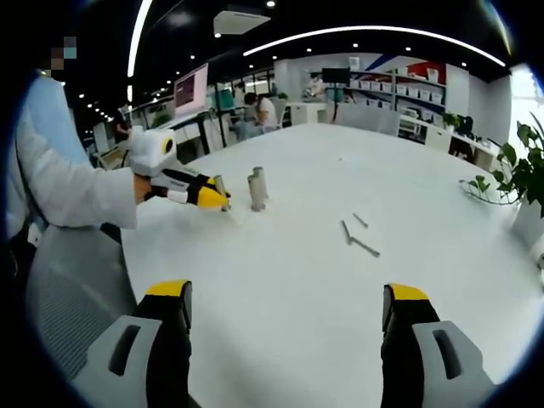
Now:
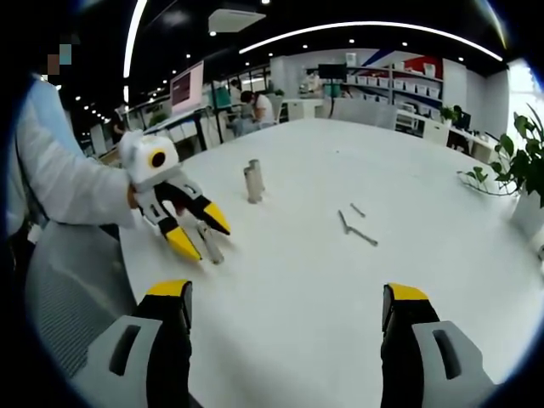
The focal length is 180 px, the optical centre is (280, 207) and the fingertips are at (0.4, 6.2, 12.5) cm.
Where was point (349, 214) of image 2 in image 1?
[352, 225]
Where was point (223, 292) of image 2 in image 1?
[224, 294]
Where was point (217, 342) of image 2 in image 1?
[217, 343]
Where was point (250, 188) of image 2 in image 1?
[253, 195]
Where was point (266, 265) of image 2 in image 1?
[268, 272]
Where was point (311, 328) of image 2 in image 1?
[312, 334]
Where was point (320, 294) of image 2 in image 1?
[322, 303]
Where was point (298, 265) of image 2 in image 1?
[300, 274]
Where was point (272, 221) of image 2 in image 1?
[275, 229]
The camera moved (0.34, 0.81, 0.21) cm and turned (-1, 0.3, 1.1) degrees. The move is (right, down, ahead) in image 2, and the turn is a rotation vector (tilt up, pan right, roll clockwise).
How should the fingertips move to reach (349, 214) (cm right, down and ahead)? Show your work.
In image 1: (352, 225)
Lens distortion: small
Without the rotation = (352, 225) rotated by (1, -0.3, -1.1) degrees = (351, 220)
Parallax in y = 220 - 214 = 6 px, too small to triangulate
Estimated depth ~ 27.6 cm
Right of the camera ~ 11.1 cm
Down from the camera ~ 1.2 cm
Offset = (right, down, depth) - fingertips = (11.1, 1.2, 27.6) - (0.4, 6.2, 12.5) = (10.7, -5.0, 15.1) cm
If I closed now, would that point be between the fingertips? no
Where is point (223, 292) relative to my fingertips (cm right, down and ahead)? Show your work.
In image 1: (224, 294)
Lens distortion: too large to triangulate
Estimated depth ~ 18.4 cm
Right of the camera ~ -6.6 cm
Down from the camera ~ 9.9 cm
Offset = (right, down, depth) - fingertips = (-6.6, 9.9, 18.4) - (0.4, 6.2, 12.5) = (-7.0, 3.7, 5.9) cm
If I closed now, would that point be between the fingertips? no
